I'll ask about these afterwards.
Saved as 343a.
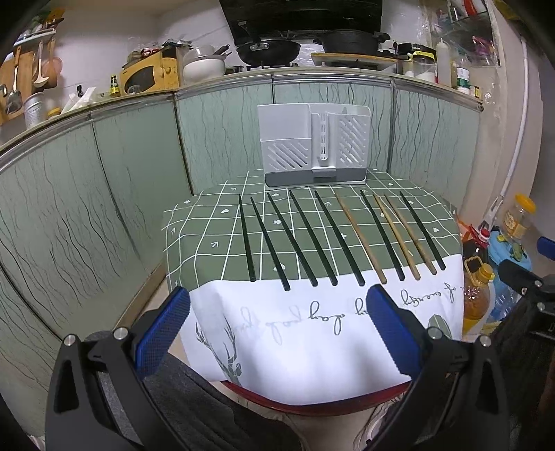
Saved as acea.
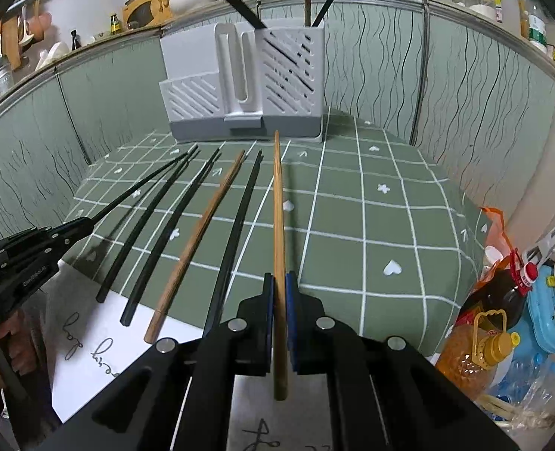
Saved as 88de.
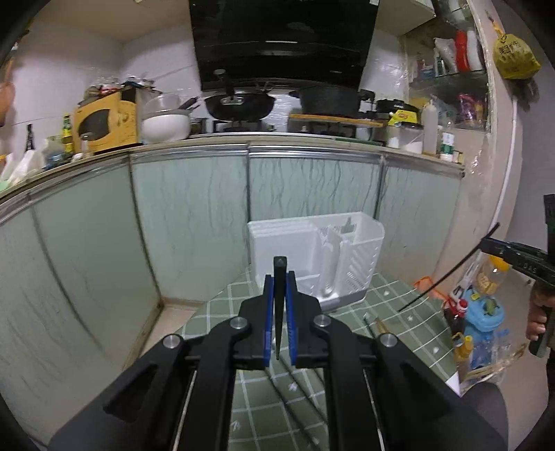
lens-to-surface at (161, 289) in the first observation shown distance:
803 mm.
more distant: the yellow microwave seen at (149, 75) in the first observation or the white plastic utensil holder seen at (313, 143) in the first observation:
The yellow microwave.
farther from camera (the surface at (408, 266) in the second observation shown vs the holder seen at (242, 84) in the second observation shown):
The holder seen at (242, 84) in the second observation shown.
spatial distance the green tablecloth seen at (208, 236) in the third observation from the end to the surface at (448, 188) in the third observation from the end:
950 mm.
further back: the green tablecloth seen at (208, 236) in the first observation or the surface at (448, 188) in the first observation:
The surface at (448, 188) in the first observation.
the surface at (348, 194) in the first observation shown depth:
423 mm.
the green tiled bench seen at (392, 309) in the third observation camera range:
406 mm.
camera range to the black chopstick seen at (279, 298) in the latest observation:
113 mm.
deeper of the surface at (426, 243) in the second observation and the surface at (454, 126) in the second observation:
The surface at (454, 126) in the second observation.
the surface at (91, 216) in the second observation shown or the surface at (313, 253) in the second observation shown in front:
The surface at (313, 253) in the second observation shown.
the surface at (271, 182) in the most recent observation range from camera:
671 mm.
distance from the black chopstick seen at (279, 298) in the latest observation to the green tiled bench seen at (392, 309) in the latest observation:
414 mm.
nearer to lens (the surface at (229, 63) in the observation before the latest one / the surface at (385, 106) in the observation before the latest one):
The surface at (229, 63) in the observation before the latest one.
